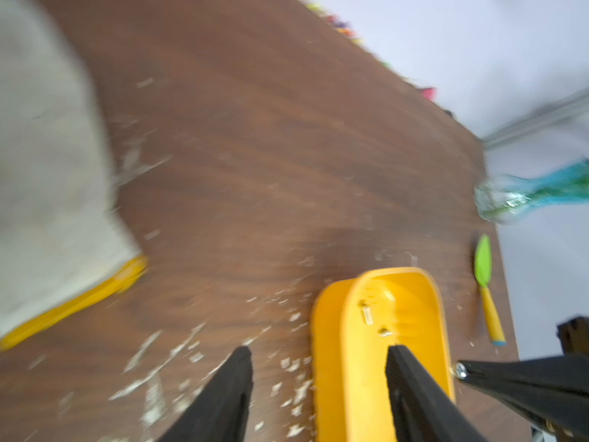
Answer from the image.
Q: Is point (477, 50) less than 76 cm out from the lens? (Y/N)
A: Y.
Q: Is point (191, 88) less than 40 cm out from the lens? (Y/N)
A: Y.
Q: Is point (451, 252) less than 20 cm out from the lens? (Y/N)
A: N.
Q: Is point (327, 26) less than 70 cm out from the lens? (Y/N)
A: Y.
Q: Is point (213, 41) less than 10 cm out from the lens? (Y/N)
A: N.
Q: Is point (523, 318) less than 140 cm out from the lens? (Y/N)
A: Y.
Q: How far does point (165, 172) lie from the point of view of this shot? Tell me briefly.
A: 21.5 cm, roughly.
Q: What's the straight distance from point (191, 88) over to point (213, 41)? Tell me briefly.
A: Roughly 6.2 cm.
